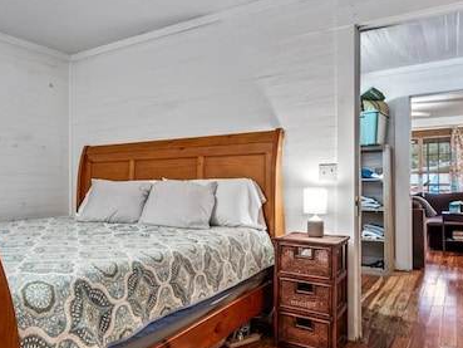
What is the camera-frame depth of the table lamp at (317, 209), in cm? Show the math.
Opposite edges: (315, 187), (315, 237)
Physical size across the view ≈ 33.6 cm
Size in the image = 237 - 187 = 50 px
Focal length ≈ 400 px
Depth = focal length * physical size / size in the image = 400 * 33.6 / 50 = 268.8 cm
